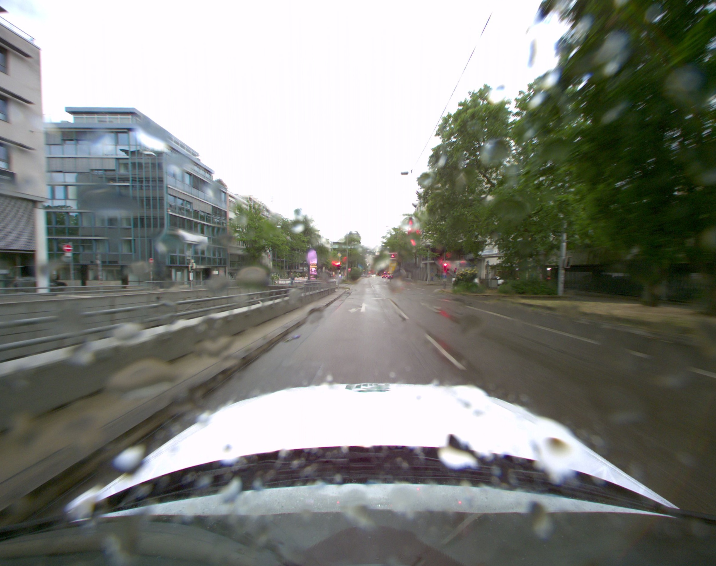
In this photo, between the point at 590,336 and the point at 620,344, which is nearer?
the point at 620,344

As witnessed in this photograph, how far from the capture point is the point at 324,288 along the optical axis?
2081cm

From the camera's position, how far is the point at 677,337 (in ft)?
20.9

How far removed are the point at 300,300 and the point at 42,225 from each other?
21.2 meters

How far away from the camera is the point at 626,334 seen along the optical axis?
7.13m

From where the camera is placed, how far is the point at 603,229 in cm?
1028

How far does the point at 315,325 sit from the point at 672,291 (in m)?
24.5

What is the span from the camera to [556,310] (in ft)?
36.8

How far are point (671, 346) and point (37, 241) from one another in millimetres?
33084

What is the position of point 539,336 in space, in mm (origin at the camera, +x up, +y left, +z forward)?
(-1408, -4900, 7198)

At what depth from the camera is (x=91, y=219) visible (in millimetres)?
32335

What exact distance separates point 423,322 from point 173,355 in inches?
288

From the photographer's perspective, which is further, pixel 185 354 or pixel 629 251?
pixel 629 251

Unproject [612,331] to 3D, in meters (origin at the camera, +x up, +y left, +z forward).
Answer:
(-1.36, -7.23, 7.55)

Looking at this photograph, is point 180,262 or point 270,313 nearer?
point 270,313

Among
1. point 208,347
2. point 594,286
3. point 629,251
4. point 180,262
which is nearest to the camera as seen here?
point 208,347

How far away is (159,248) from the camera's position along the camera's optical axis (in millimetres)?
32055

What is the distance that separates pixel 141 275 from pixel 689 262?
47.2 metres

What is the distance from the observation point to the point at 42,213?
777 inches

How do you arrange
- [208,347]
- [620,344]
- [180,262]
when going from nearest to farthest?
[208,347] < [620,344] < [180,262]

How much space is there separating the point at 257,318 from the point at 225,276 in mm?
43424

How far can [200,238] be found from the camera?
3850cm

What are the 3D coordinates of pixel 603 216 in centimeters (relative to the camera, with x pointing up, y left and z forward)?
(249, -931, 1005)
